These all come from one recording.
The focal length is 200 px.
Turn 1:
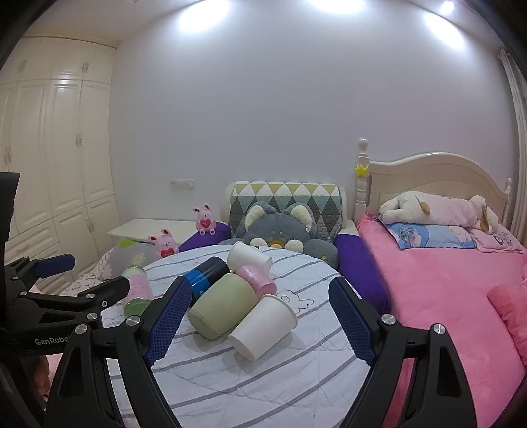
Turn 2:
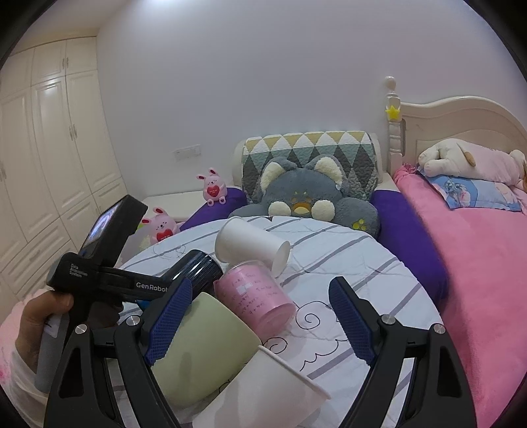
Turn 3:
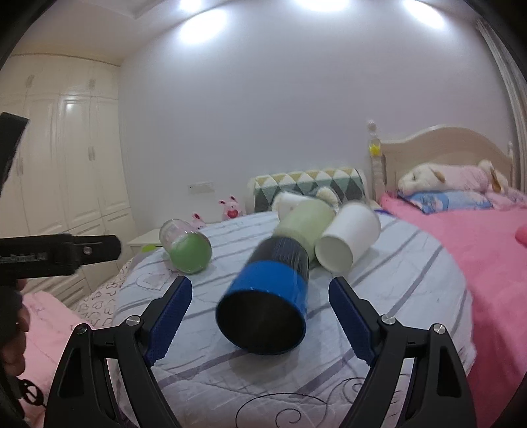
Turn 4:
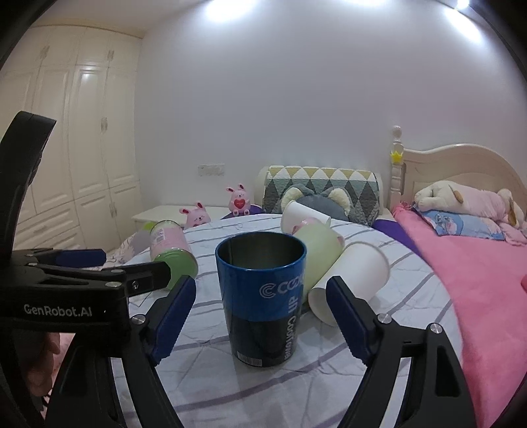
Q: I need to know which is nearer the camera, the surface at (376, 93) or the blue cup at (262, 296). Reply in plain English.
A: The blue cup at (262, 296) is closer.
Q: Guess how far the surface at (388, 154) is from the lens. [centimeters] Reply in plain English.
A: Close to 101.2 cm.
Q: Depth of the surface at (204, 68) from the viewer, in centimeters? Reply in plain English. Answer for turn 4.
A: I'd say 120.3 cm.
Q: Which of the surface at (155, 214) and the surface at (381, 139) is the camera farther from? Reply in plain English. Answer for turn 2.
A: That would be the surface at (155, 214).
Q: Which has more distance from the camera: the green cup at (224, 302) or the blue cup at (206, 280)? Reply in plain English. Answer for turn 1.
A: That's the blue cup.
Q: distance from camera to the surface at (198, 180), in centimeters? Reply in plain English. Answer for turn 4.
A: Close to 157.1 cm.
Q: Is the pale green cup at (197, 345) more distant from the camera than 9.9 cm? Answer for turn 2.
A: Yep
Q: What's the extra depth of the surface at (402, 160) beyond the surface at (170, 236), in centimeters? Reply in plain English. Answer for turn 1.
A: by 24.6 cm
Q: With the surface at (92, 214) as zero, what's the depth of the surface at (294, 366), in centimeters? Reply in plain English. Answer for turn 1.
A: Approximately -124.6 cm.
